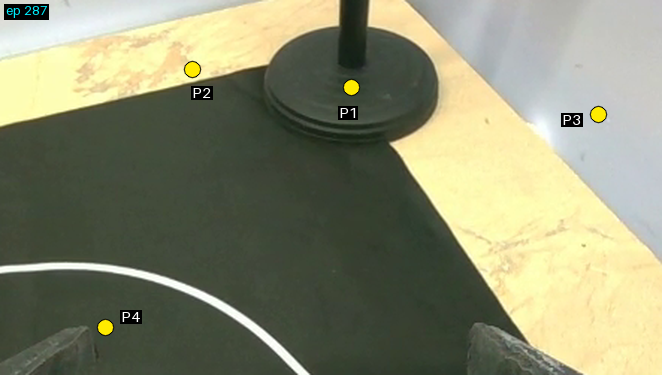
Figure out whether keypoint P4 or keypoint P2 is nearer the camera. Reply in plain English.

Between keypoint P4 and keypoint P2, the nearer to the camera turns out to be keypoint P4.

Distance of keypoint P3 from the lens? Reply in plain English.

From where the picture was taken, keypoint P3 is about 39 cm away.

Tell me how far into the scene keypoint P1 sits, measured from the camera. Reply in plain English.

Keypoint P1 lies at roughly 40 cm from the camera.

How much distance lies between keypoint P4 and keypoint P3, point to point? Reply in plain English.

A string stretched from keypoint P4 to keypoint P3 would measure 30 cm.

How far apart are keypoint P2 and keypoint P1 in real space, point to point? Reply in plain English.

Measured in 3D, the distance from keypoint P2 to keypoint P1 is 12 cm.

